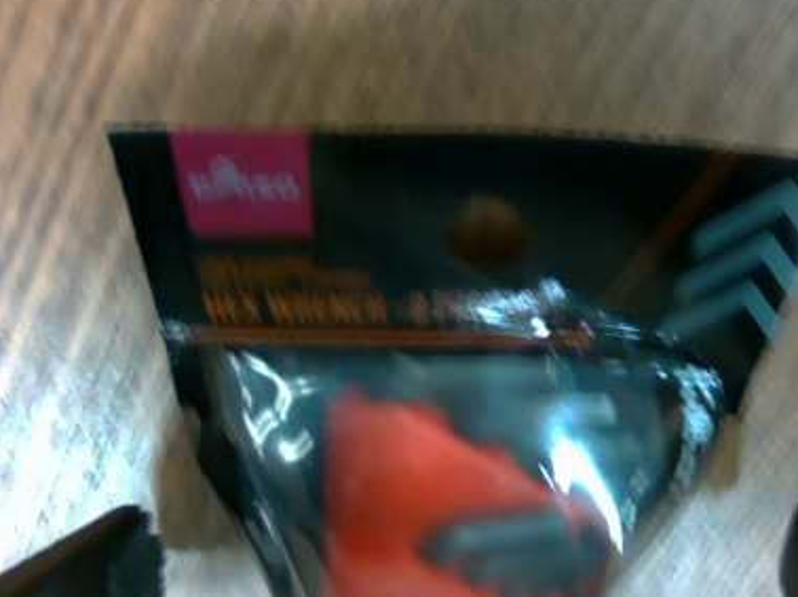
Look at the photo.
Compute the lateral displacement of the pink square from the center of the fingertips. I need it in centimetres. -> Probably 2.3 cm left.
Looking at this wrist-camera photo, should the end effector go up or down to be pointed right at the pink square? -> That's a move up.
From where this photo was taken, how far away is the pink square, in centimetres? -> About 7.3 cm from the camera.
